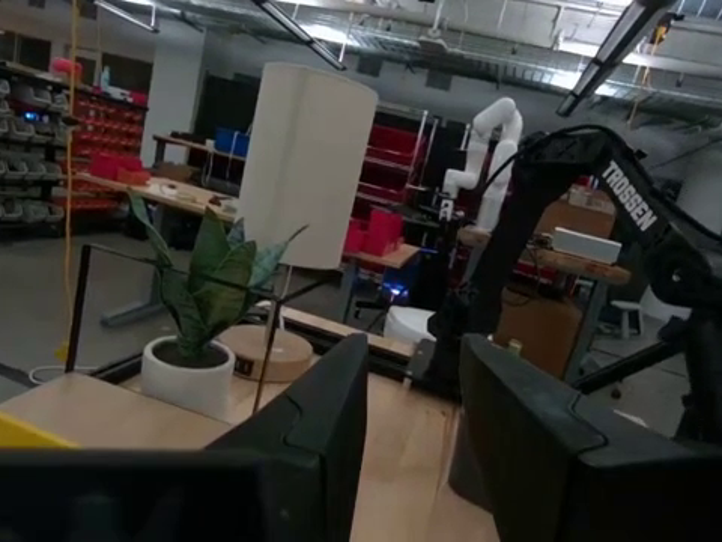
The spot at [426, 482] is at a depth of 52.0 centimetres.
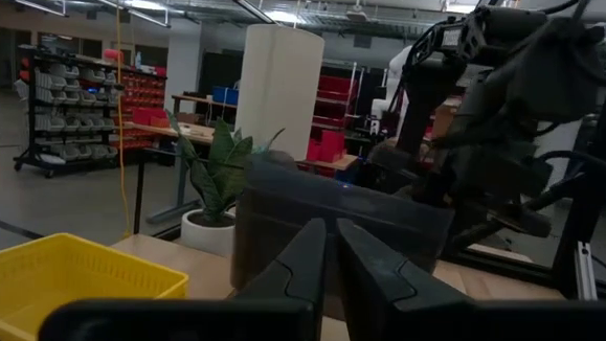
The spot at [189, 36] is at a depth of 507.6 centimetres.
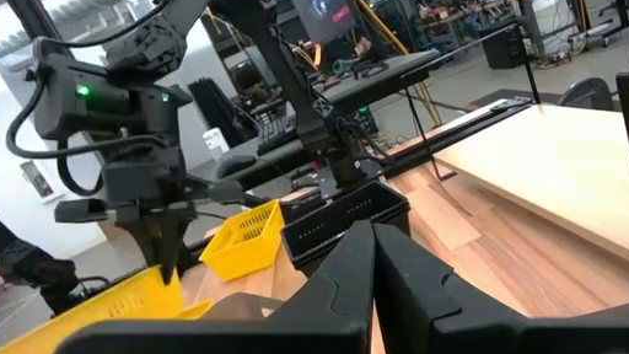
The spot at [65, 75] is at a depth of 37.0 centimetres.
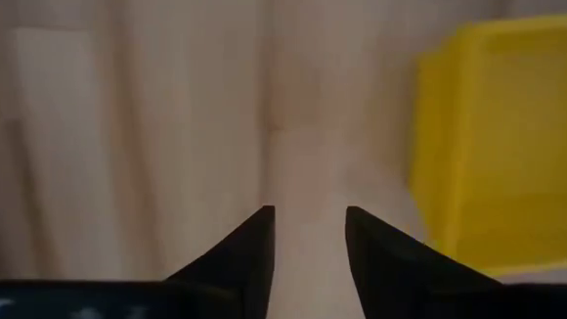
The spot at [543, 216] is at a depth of 18.8 centimetres.
